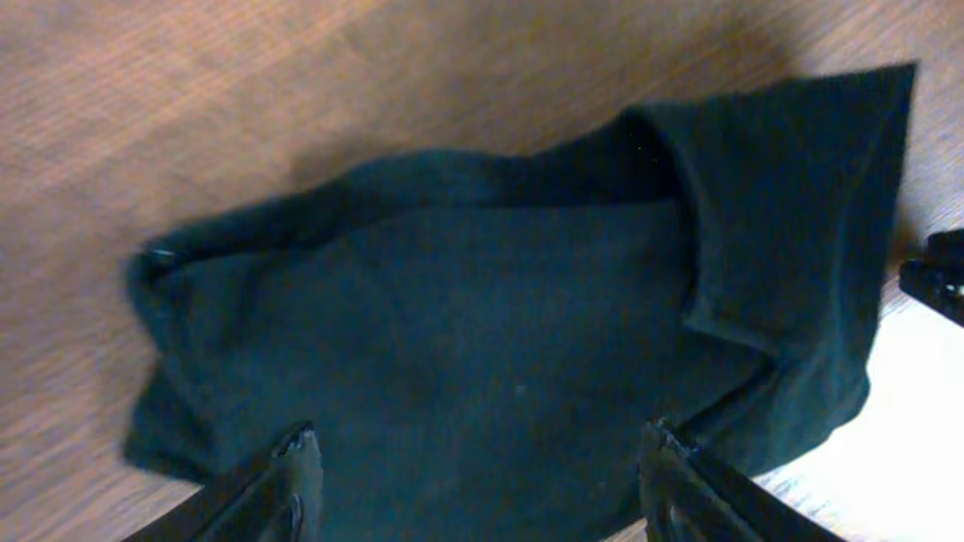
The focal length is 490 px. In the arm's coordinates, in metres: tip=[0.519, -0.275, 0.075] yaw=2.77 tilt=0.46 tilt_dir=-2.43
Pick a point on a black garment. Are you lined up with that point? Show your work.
Black garment: at (470, 306)
Spot straight below the gripper: (431, 363)
Offset right in the picture ≈ 0.013 m
Offset up in the picture ≈ 0.019 m
Picture right, in the arm's axes = (cos(yaw), sin(yaw)) = (cos(2.77), sin(2.77)) = (-0.932, 0.363)
Picture up, in the arm's axes = (-sin(yaw), cos(yaw)) = (-0.363, -0.932)
Move = offset right × picture right + offset up × picture up = 0.013 × (-0.932, 0.363) + 0.019 × (-0.363, -0.932) = (-0.019, -0.013) m
Goal = tip + move = (0.519, -0.275) + (-0.019, -0.013) = (0.500, -0.288) m
Distance to move = √((-0.019)² + (-0.013)²) = 0.023 m
Lined up (within 0.02 m)? 0.023 ≥ 0.02, so no
